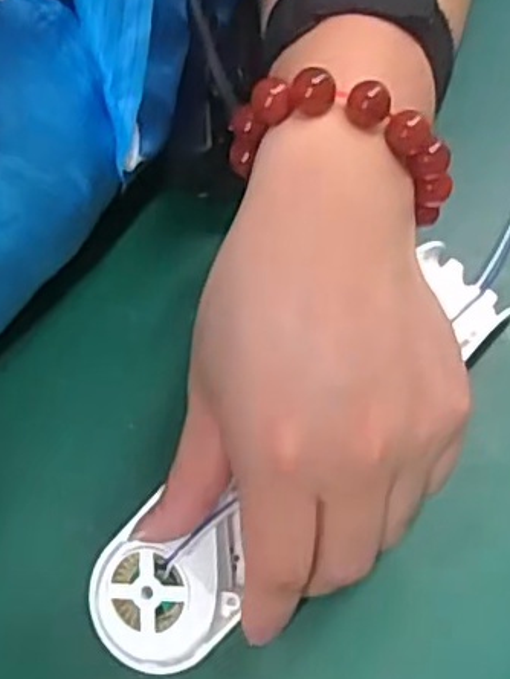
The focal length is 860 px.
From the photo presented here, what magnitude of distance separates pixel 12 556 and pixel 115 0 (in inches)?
8.08

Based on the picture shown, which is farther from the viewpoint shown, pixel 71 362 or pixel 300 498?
pixel 71 362

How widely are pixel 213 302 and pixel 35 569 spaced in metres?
0.139

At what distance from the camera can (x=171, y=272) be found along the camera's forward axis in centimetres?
36.3

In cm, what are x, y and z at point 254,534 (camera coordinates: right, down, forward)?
(0.0, 6.0, 26.0)

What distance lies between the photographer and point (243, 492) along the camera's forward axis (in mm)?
257

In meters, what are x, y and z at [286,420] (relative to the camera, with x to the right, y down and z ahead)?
(0.009, 0.023, 0.246)

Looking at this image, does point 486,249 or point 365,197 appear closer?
point 365,197

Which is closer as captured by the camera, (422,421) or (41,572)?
(422,421)

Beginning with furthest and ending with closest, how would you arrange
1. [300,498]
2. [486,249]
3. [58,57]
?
[486,249], [58,57], [300,498]

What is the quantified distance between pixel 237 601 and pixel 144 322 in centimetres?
12.4

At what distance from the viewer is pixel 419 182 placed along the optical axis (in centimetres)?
29.4

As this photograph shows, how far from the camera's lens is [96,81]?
29.2cm

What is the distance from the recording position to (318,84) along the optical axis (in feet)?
0.886

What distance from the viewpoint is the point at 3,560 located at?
33.2 cm

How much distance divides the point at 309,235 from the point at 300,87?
0.047 meters

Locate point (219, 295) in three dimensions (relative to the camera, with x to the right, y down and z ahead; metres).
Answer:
(-0.011, -0.013, 0.265)

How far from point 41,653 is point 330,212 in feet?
0.637

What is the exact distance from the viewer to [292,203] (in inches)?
10.54

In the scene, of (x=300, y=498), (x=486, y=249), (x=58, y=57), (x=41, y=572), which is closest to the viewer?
(x=300, y=498)

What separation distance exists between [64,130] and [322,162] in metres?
0.088

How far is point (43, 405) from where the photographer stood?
354 mm

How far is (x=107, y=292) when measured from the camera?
14.41 inches
